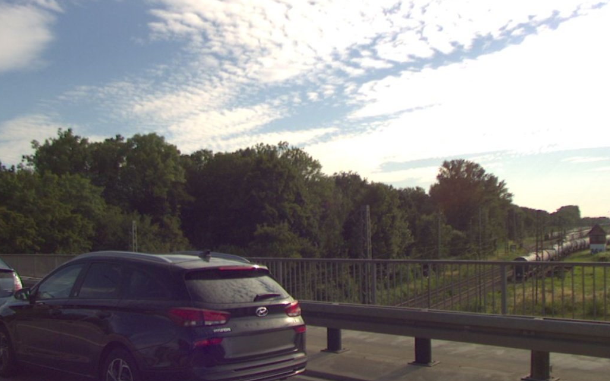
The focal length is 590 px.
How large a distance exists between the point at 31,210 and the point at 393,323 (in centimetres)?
5871

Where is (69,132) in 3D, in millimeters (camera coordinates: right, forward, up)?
(-31433, 77744, 7622)

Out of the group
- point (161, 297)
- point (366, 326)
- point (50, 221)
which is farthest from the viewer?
point (50, 221)

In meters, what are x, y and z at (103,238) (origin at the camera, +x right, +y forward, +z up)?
(-23.43, 67.13, -5.39)

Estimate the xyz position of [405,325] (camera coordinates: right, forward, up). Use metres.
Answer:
(1.15, 6.80, -1.51)

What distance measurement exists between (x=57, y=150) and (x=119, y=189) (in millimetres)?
9308

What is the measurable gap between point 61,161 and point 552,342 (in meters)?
76.5

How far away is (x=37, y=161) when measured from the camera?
255 feet

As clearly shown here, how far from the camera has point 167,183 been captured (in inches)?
2979

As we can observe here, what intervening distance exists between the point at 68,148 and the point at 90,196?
15274 millimetres

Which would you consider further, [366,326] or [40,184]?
[40,184]

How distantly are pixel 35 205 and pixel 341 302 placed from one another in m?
59.1

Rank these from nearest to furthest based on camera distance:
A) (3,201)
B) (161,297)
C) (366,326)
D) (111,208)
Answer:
(161,297), (366,326), (3,201), (111,208)

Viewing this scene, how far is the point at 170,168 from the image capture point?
76.6m

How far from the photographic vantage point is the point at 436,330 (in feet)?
21.4

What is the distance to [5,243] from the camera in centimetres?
5334

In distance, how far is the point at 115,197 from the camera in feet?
250

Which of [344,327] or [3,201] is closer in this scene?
[344,327]

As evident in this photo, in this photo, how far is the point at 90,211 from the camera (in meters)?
62.7

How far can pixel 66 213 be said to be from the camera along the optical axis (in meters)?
56.5

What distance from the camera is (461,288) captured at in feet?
31.3

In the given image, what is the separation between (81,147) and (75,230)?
22566 mm

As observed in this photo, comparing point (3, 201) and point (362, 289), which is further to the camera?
point (3, 201)
